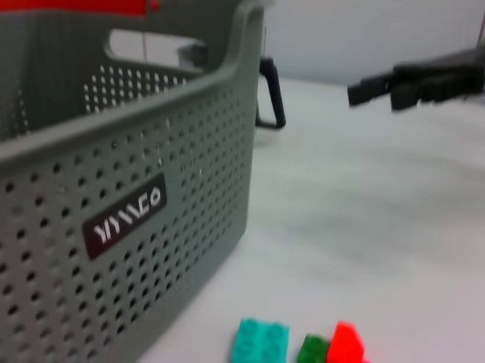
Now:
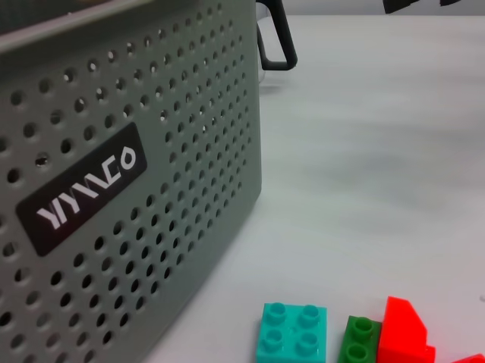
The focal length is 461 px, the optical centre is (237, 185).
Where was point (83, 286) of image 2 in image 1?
[112, 286]
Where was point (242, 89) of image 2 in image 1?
[240, 149]
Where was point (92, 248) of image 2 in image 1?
[122, 258]
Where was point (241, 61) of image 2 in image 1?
[242, 130]
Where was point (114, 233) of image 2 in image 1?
[138, 249]
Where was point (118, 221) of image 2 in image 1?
[141, 241]
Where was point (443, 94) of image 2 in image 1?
[407, 165]
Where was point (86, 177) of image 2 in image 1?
[127, 207]
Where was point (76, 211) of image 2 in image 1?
[117, 230]
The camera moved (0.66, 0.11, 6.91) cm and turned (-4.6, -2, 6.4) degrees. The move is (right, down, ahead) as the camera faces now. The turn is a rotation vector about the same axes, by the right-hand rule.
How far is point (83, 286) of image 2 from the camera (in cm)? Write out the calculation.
Same point in image 1: (112, 286)
Lens distortion: small
Without the rotation = (112, 286) rotated by (4.6, 2, -6.4) degrees = (141, 259)
Parallax in x = 141 - 83 = 58 px
Pixels from centre = 141 - 237 = -96 px
Depth = (focal length * move right - pixels from centre * move ahead) / parallax = (461 * 0.66 - (-96) * 6.91) / 58 = (304.26 - (-663.36)) / 58 = 967.62 / 58 = 16.7 cm
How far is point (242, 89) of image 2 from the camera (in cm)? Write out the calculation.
Same point in image 1: (240, 149)
Lens distortion: small
Without the rotation = (240, 149) rotated by (4.6, 2, -6.4) degrees = (250, 110)
Parallax in y = 110 - 89 = 21 px
Pixels from centre = 110 - 185 = -75 px
Depth = (focal length * move down - pixels from centre * move ahead) / parallax = (461 * 0.11 - (-75) * 6.91) / 21 = (50.71 - (-518.25)) / 21 = 568.96 / 21 = 27.1 cm
